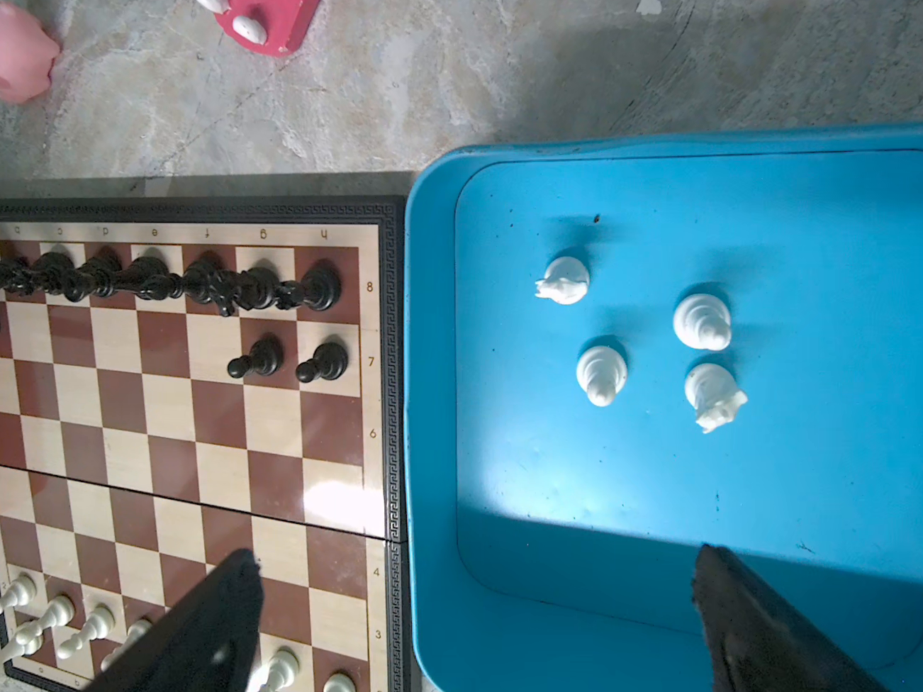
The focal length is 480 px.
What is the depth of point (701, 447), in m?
0.191
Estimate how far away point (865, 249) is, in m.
0.168
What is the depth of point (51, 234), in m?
0.248
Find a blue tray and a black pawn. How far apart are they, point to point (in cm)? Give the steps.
Blue tray: at (917, 259), depth ≈ 16.5 cm
Black pawn: at (265, 356), depth ≈ 21.4 cm
Gap in the image plane ≈ 24.8 cm
Depth gap = 21.4 − 16.5 = 4.9 cm
Straight-line distance = √(gap in the image plane² + depth gap²) = √(24.8² + 4.9²) = 25.3 cm
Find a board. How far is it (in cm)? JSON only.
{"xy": [147, 463], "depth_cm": 25.2}
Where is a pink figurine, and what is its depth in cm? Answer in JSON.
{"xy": [10, 52], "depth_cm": 23.2}
